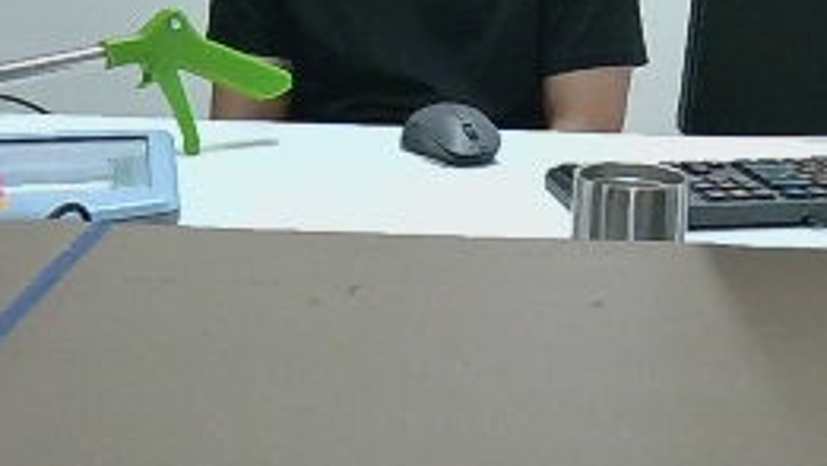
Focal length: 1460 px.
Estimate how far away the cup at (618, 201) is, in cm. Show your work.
True size ~ 5.5 cm
Edges: (571, 201), (685, 201)
Apparent size = 685 - 571 = 114 px
Depth = focal length * true size / apparent size = 1460 * 5.5 / 114 = 70.4 cm
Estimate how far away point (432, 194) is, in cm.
113.3
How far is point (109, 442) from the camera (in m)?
0.452
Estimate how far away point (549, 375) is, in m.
0.518
